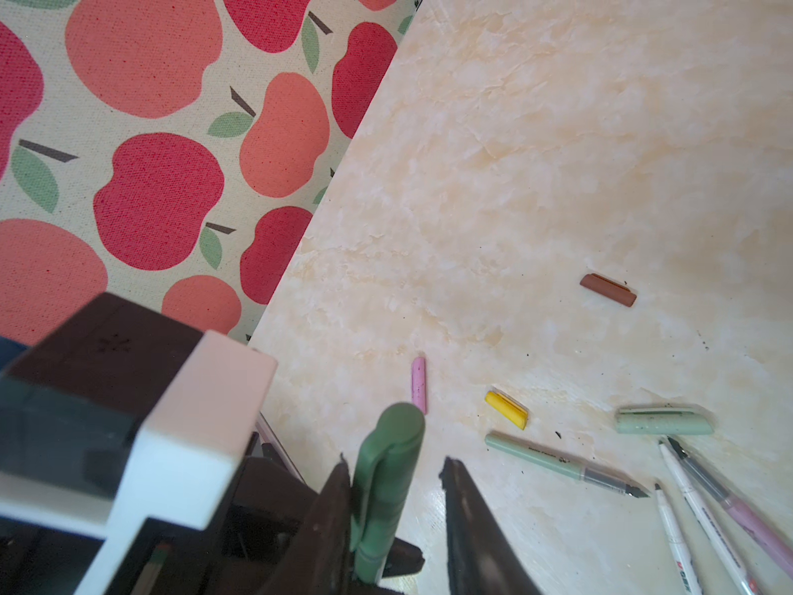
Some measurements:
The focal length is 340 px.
How far should the end effector advance along its axis to be level with the pink pen near (x=764, y=536)? Answer in millimeters. Format: JSON Answer: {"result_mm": 56}
Approach-axis distance from fingertips to the yellow cap near (x=497, y=400), please. Answer in millimeters. Format: JSON Answer: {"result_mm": 176}
Which side of the fingers is the pink pen near (x=764, y=536) on, and how far over? Answer in millimeters. Format: JSON Positive means right. Answer: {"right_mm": 228}
